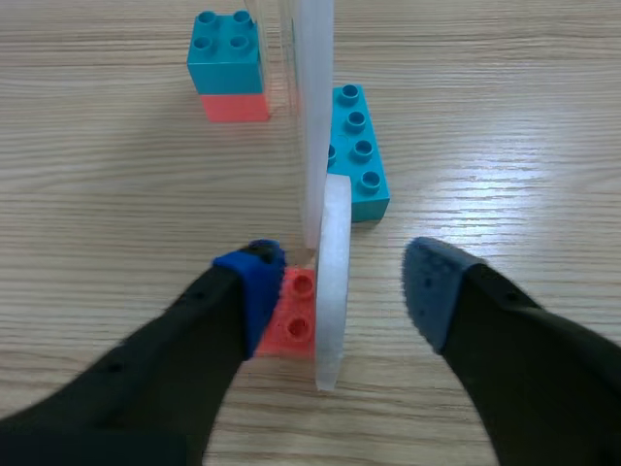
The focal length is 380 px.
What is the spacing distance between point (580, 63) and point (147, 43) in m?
0.25

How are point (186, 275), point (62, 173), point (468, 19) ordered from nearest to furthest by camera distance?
point (186, 275) < point (62, 173) < point (468, 19)

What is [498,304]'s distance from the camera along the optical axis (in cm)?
9.2

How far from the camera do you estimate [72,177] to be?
0.19 metres

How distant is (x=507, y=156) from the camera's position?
0.19 m

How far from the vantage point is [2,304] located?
0.548ft

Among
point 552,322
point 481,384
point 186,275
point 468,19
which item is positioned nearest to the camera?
point 552,322

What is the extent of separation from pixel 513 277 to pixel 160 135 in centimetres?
18.6

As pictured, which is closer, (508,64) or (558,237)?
(558,237)

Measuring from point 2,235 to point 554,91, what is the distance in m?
0.29

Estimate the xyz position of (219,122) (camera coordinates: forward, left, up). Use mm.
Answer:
(201, 50, 62)

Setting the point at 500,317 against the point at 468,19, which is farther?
the point at 468,19

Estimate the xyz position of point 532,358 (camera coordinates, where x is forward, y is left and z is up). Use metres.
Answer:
(0.082, -0.047, -0.026)

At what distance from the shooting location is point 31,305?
0.17 meters

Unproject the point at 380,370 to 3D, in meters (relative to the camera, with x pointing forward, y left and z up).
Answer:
(0.154, -0.027, -0.053)

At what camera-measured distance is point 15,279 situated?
0.17 metres

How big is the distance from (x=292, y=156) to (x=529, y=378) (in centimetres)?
14.4

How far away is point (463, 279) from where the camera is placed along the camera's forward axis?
4.16 inches

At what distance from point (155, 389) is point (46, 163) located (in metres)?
0.18

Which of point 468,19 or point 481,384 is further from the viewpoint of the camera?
point 468,19

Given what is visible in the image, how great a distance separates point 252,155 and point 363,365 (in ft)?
0.37

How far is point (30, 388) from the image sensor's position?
0.15 metres

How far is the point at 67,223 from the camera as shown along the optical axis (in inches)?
7.12
